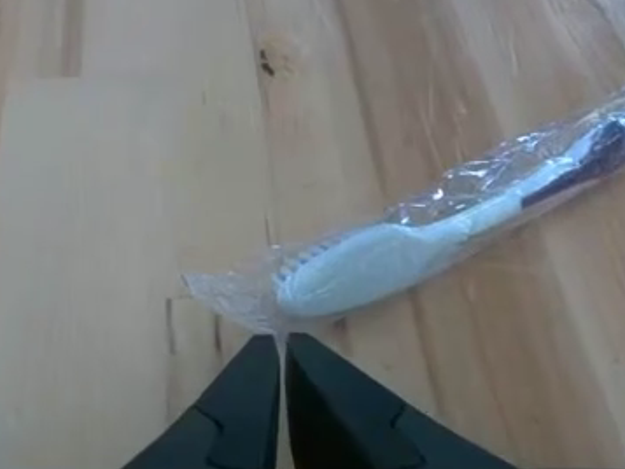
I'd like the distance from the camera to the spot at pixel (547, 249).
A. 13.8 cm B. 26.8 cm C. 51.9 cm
A. 13.8 cm

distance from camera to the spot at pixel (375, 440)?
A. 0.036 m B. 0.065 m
B. 0.065 m

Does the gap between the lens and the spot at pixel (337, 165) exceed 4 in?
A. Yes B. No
A. Yes

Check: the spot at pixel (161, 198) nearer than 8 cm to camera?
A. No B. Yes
A. No

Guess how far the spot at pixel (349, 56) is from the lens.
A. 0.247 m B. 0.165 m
B. 0.165 m

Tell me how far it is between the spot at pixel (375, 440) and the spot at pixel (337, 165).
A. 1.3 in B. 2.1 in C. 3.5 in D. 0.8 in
C. 3.5 in

